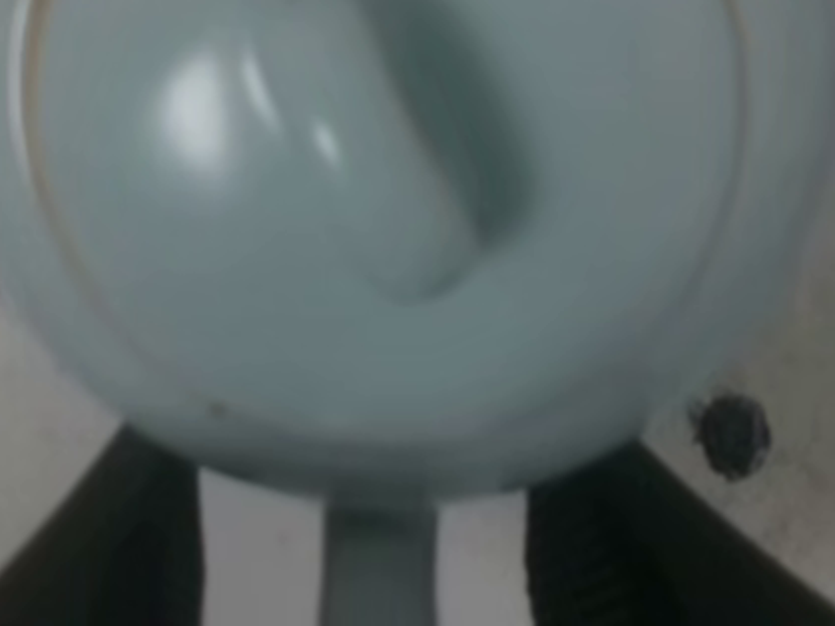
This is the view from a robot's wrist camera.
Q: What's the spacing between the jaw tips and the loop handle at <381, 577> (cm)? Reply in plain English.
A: The separation between the fingertips and the loop handle at <381, 577> measures 2.0 cm.
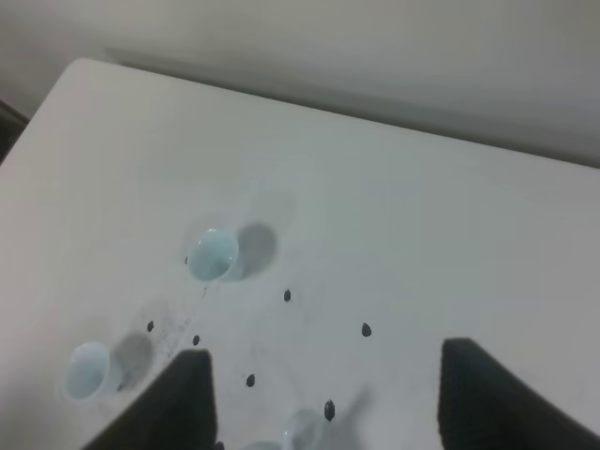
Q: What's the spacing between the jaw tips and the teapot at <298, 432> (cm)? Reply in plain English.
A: The separation between the fingertips and the teapot at <298, 432> measures 38.1 cm.
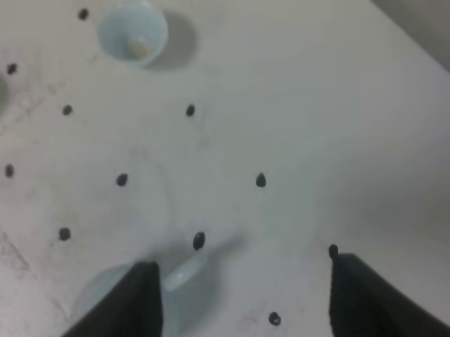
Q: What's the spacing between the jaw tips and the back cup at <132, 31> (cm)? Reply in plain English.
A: The separation between the fingertips and the back cup at <132, 31> measures 28.6 cm.
